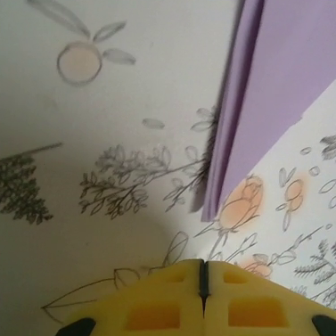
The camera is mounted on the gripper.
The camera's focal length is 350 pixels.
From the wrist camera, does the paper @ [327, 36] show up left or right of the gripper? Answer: right
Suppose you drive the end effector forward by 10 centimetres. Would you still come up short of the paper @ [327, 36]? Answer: no
